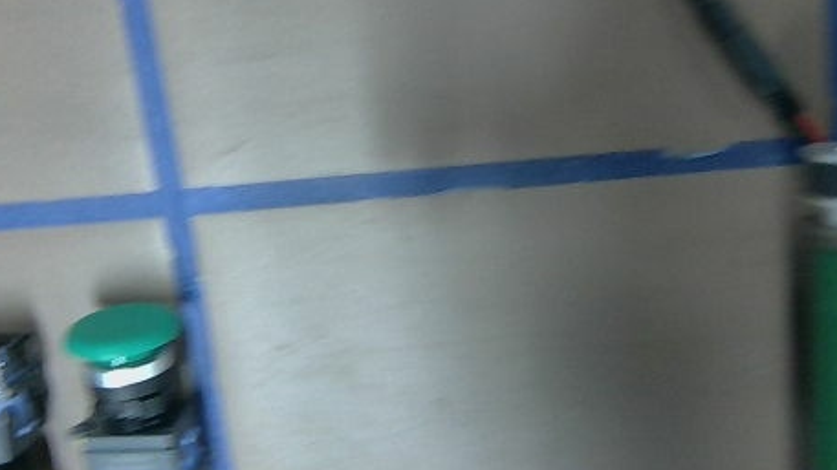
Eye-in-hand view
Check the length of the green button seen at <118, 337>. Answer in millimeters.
37 mm

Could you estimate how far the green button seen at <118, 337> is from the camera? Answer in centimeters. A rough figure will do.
29 cm

